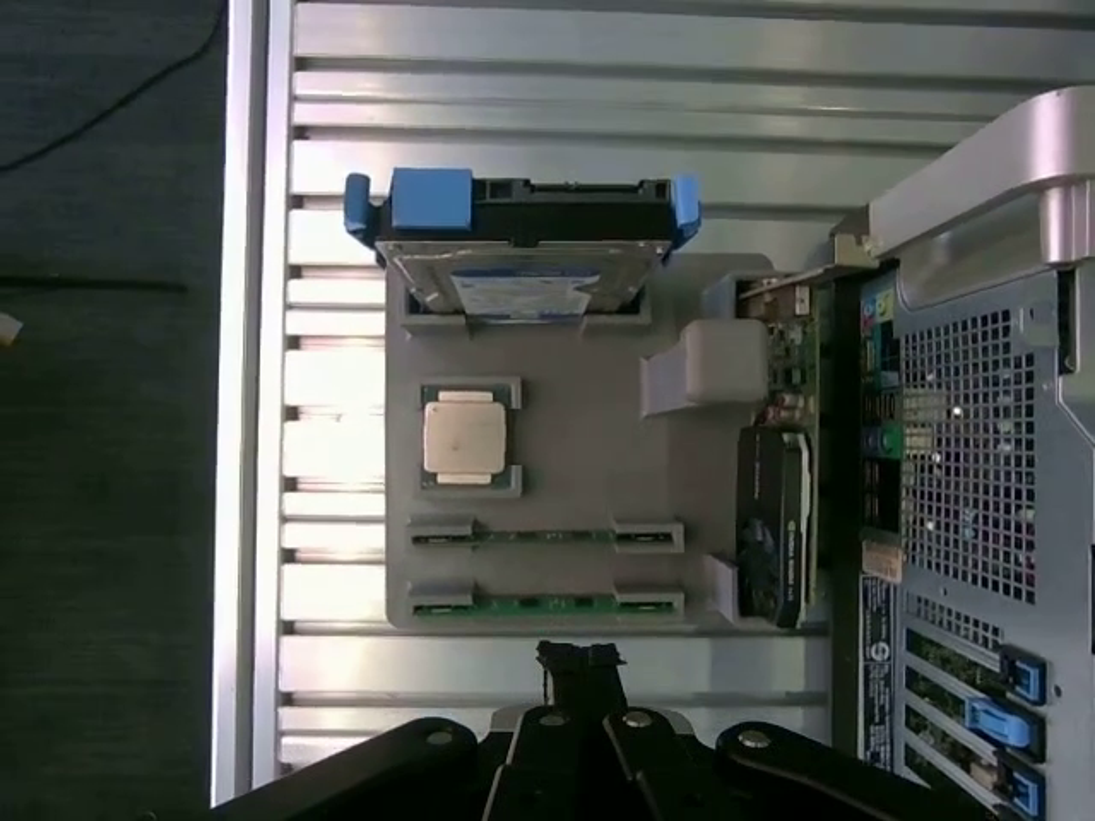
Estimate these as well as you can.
Q: Width of the square silver processor near (x=466, y=419) please. Answer in meters. Just the number.
A: 0.04
